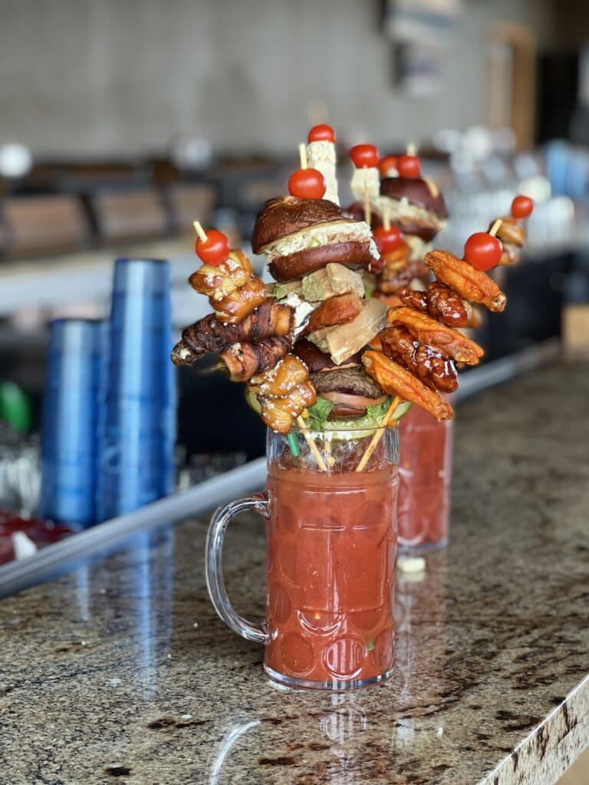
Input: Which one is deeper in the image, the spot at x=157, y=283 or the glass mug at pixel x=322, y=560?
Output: It's the spot at x=157, y=283.
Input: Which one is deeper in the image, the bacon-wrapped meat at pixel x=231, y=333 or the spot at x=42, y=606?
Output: It's the spot at x=42, y=606.
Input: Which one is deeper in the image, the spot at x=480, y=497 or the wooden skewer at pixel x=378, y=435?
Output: It's the spot at x=480, y=497.
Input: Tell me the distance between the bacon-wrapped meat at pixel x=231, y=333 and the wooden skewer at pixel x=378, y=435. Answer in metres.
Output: Estimated: 0.145 m.
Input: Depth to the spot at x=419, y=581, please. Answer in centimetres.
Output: Approximately 170.5 cm.
